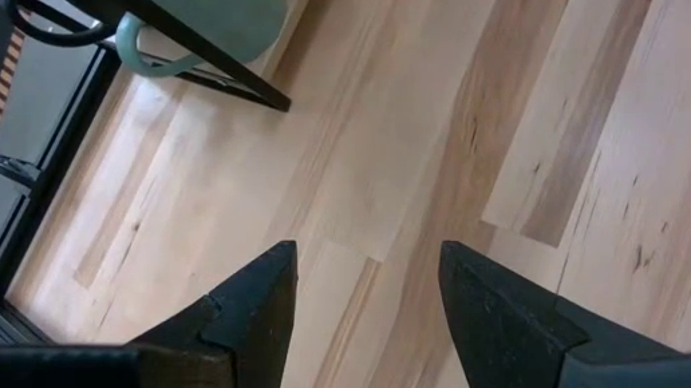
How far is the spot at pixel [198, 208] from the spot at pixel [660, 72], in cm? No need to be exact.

roughly 32 cm

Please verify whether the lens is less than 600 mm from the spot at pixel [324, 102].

yes

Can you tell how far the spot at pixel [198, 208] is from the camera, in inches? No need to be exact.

13 in, roughly.

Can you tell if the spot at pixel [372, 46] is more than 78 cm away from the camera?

no

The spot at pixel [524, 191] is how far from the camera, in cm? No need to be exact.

Close to 26 cm.

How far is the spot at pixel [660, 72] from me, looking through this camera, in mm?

It's about 245 mm away.

